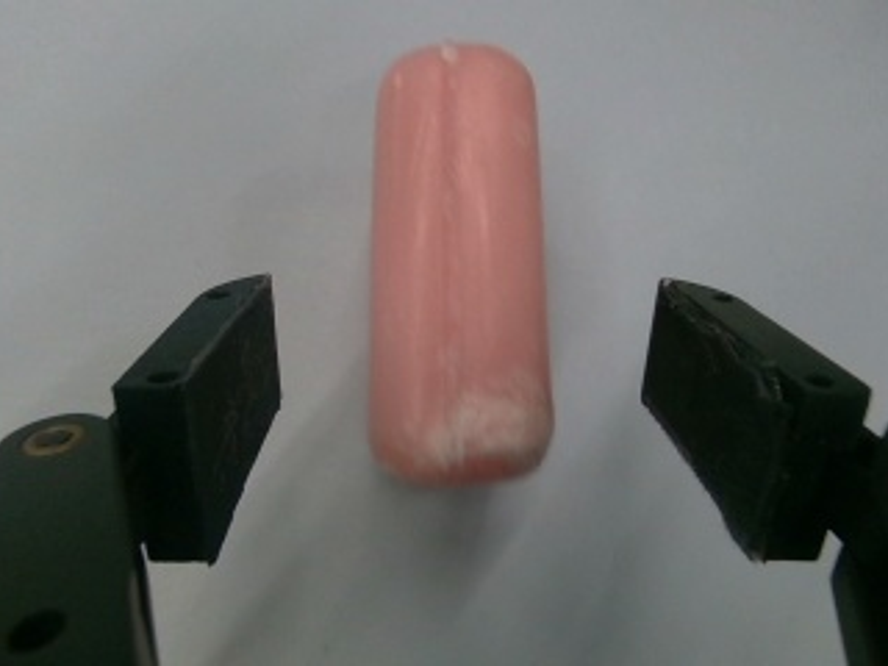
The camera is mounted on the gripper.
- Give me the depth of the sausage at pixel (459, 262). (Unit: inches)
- It's roughly 3.8 in from the lens.
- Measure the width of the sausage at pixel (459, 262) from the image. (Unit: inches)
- I'd put it at 1.1 in.
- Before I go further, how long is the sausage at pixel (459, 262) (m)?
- I'd guess 0.075 m.
